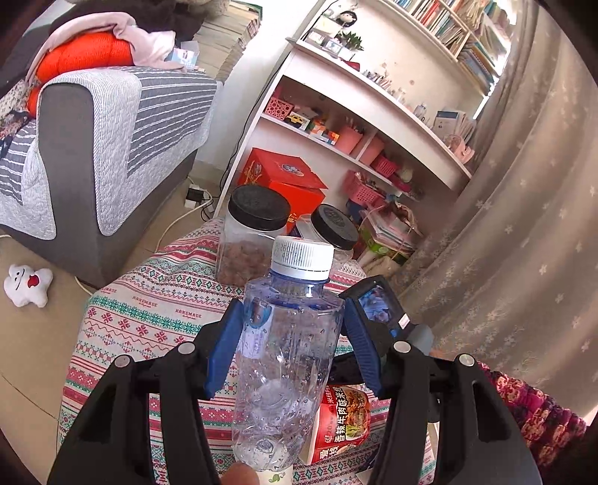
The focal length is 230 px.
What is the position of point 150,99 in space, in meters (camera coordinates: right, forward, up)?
(-0.273, 0.304, 0.279)

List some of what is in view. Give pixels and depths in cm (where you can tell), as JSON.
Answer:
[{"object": "empty clear plastic bottle", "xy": [284, 366]}, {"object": "grey sofa", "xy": [93, 149]}, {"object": "red box", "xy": [284, 179], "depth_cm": 82.5}]

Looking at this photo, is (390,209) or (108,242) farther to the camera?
(390,209)

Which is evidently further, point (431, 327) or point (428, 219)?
point (428, 219)

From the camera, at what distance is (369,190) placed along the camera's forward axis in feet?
3.627

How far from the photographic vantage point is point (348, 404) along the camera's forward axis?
232 millimetres

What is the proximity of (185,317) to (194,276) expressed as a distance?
0.085 meters

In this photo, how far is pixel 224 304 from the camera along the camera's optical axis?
0.353 meters

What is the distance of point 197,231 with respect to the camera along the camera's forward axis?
0.465 m

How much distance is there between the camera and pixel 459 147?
692 mm

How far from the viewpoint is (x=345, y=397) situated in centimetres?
24.0

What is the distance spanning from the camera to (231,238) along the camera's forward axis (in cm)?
31.8

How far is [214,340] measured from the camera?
0.263 feet

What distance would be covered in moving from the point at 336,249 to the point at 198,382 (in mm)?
320

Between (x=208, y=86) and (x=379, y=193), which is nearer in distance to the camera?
(x=208, y=86)

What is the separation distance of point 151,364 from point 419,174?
131.5 cm

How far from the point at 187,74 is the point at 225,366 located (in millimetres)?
668

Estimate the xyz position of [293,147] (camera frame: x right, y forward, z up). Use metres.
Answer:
(-0.008, 1.087, 0.504)
